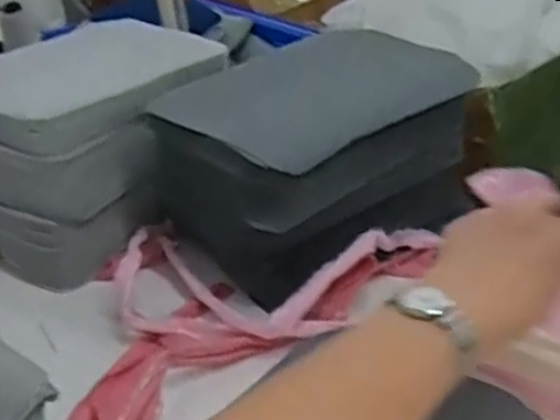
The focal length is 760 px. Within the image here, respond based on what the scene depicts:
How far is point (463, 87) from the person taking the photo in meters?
0.608

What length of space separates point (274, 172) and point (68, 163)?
0.188m

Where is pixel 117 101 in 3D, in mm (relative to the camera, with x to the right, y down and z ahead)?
(-132, -88, 621)

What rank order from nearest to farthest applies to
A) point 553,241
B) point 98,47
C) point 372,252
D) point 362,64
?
point 553,241
point 372,252
point 362,64
point 98,47

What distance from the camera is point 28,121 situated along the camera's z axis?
0.588 m

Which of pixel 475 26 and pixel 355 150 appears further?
pixel 475 26

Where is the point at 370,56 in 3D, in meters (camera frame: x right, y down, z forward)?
(0.077, -0.130, 0.643)

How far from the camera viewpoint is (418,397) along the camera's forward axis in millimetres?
318

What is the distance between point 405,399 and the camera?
12.29 inches

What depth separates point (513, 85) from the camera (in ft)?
2.342

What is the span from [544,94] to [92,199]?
0.437 meters

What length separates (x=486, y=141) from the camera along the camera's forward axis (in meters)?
0.719

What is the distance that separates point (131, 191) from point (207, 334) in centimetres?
15.5

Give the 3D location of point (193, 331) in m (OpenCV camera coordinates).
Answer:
(-0.067, 0.094, 0.590)

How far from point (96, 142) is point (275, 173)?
0.176m

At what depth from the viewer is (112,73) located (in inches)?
26.96

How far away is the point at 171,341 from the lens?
0.580 metres

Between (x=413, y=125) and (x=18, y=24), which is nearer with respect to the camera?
(x=413, y=125)

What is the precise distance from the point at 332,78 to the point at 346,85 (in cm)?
1.7

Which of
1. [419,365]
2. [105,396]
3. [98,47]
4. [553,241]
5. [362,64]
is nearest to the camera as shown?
[419,365]

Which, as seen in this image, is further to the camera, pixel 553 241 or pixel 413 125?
pixel 413 125

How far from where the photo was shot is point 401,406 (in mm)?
311

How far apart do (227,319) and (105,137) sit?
0.181m
